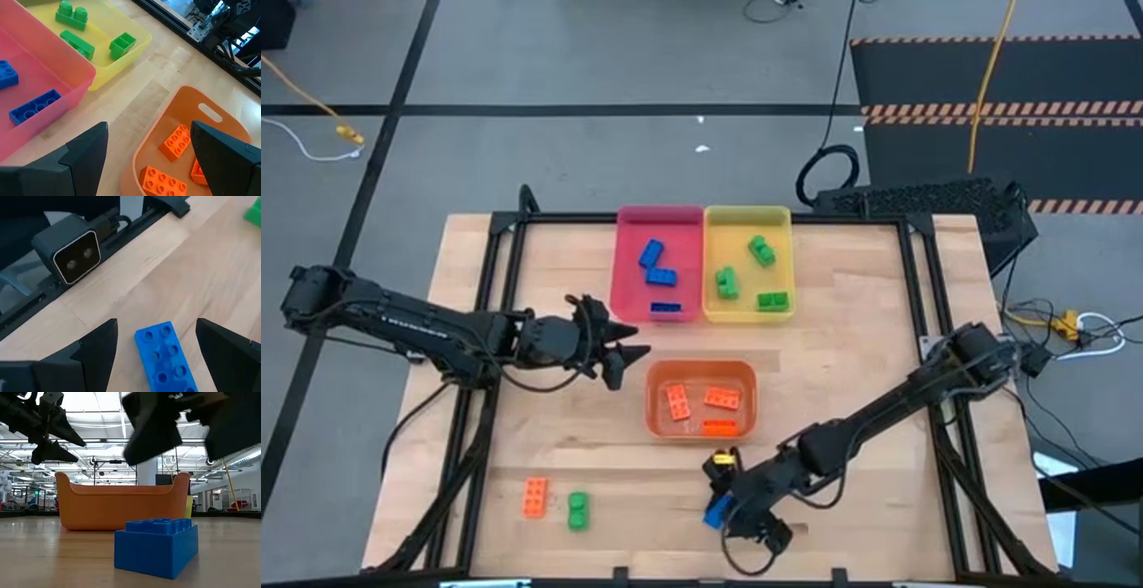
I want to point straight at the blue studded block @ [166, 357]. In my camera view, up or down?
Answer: down
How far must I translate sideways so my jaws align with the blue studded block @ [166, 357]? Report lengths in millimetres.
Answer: 10 to the right
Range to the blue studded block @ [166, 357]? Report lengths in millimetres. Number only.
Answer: 136
